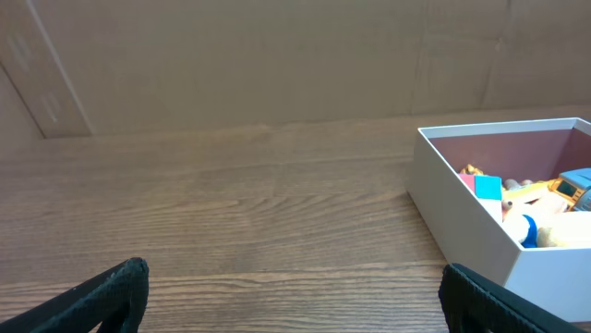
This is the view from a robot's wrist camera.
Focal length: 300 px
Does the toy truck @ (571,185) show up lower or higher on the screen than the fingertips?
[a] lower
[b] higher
[b]
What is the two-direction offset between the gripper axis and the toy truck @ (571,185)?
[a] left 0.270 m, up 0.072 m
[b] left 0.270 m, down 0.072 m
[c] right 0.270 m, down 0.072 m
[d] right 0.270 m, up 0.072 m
[c]
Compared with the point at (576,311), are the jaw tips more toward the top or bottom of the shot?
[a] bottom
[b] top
[b]
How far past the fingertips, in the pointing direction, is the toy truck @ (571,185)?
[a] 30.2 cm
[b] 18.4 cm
[b]
